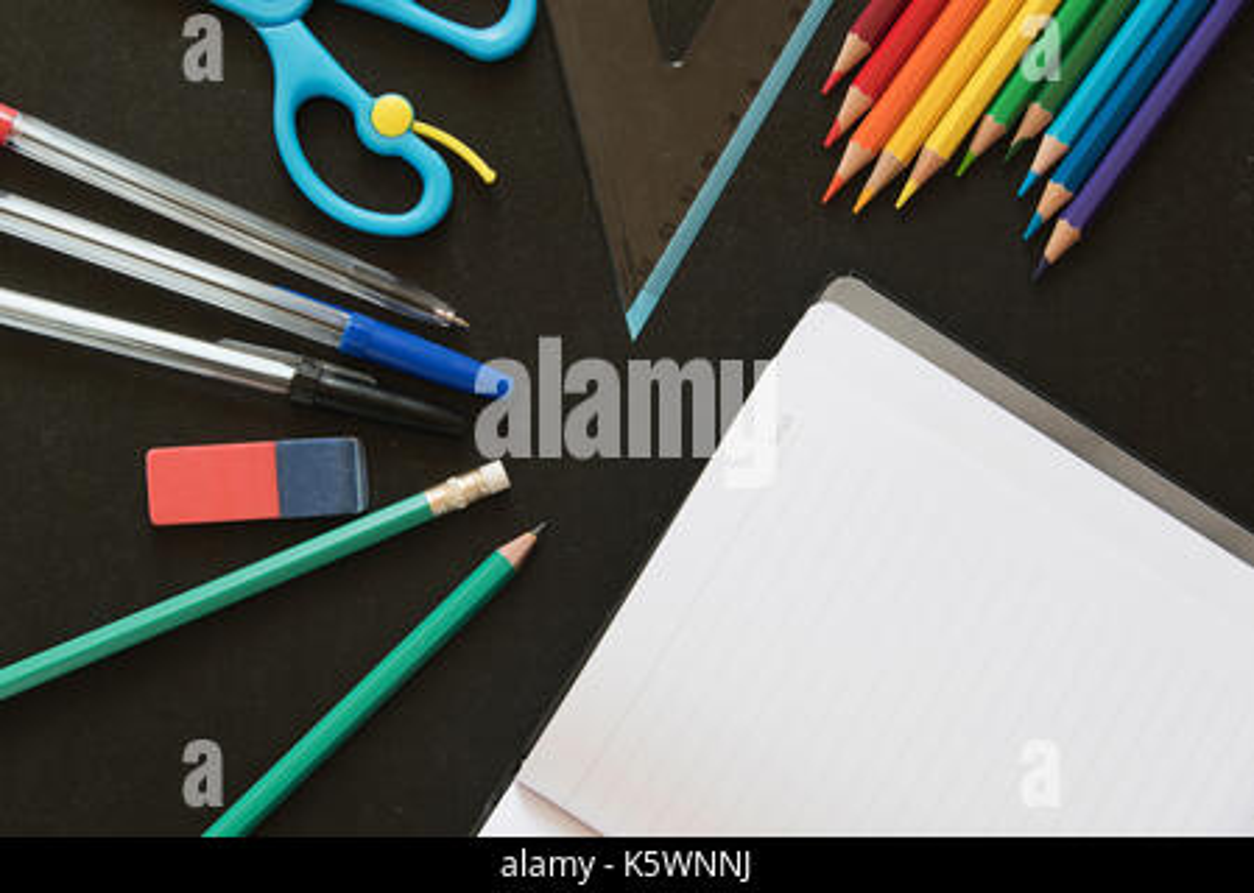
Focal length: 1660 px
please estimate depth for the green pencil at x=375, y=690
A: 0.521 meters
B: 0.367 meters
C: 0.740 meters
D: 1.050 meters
B
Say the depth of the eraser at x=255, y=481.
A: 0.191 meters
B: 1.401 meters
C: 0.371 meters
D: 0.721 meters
C
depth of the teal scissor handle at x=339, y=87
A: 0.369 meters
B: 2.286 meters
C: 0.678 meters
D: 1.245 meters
A
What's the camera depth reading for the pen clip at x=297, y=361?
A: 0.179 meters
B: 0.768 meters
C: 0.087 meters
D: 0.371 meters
D
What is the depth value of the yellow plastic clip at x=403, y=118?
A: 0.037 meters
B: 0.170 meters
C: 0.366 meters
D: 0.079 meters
C
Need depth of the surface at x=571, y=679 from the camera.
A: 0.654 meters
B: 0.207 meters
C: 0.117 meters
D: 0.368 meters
D
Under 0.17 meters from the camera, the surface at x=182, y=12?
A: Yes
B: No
B
